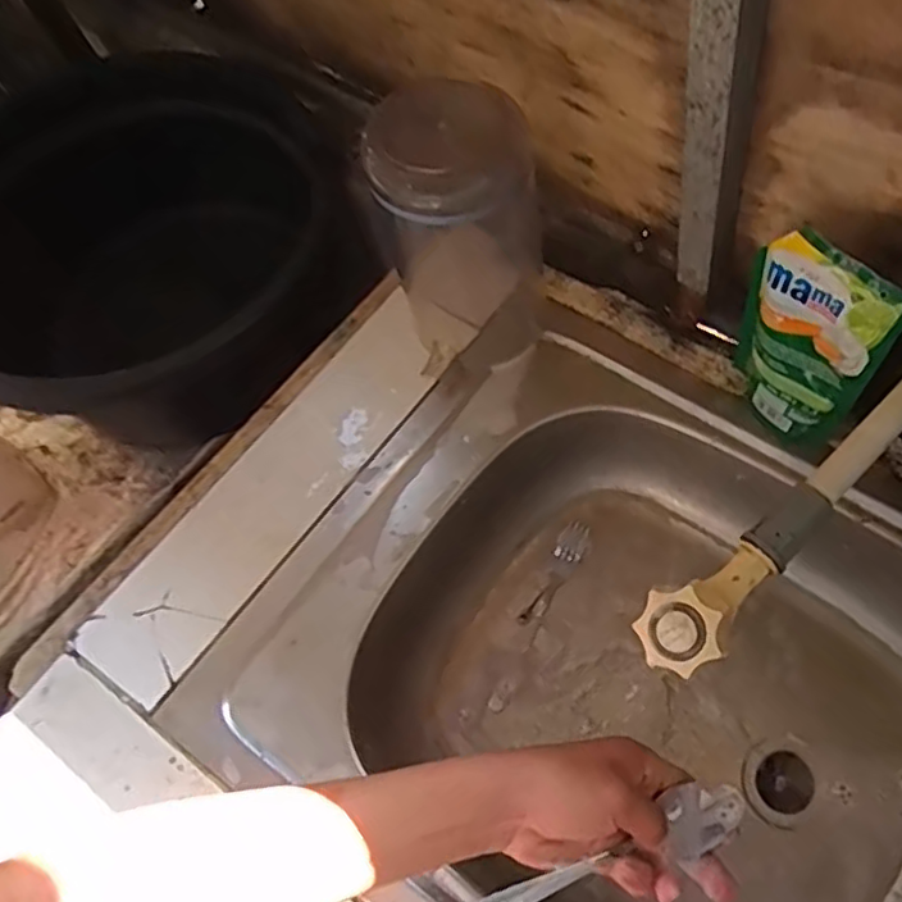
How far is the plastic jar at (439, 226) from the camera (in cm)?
56.8
